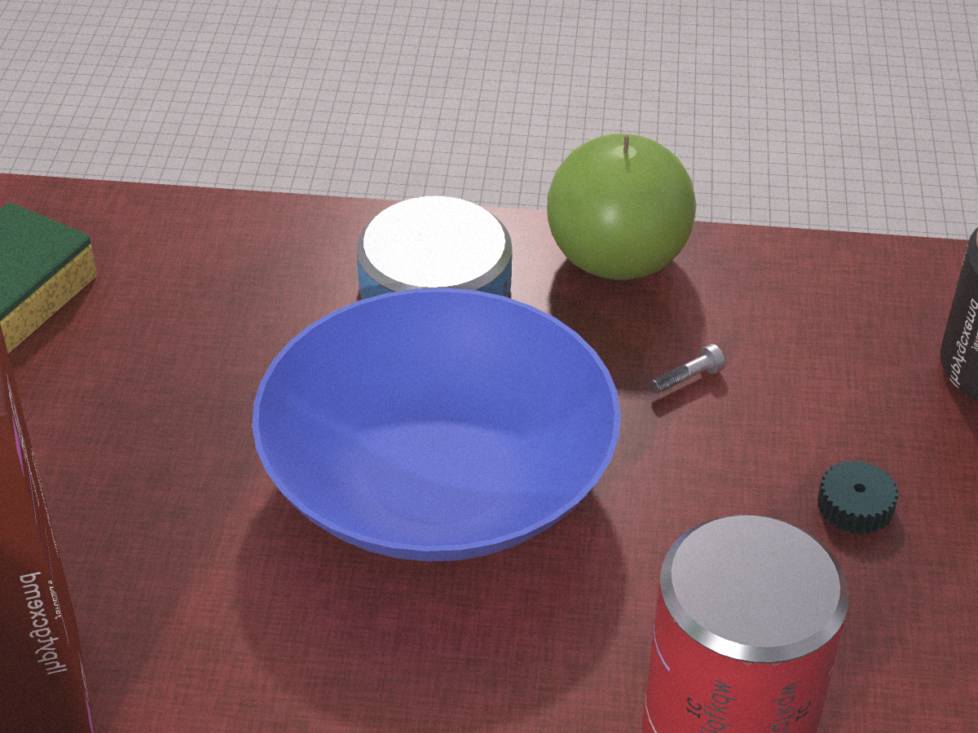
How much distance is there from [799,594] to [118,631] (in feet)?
1.039

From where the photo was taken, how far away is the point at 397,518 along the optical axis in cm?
83.7

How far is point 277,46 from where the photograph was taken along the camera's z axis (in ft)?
8.842

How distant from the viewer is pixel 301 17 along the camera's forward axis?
9.040 feet

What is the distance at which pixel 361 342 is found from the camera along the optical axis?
2.919ft

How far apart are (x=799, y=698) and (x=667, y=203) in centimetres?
33.0

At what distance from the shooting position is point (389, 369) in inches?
35.21

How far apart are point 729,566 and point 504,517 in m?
0.179

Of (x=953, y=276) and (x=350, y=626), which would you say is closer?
(x=350, y=626)

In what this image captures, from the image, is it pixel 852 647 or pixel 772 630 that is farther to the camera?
pixel 852 647

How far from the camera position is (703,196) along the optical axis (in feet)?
7.987

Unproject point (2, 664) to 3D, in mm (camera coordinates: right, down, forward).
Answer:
(-195, 119, 690)

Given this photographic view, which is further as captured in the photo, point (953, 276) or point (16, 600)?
point (953, 276)

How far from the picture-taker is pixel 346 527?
0.817m

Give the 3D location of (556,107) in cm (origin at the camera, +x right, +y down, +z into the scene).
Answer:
(10.1, -38.8, 258.5)

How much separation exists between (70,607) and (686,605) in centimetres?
28.0

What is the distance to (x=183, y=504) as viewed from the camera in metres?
0.848
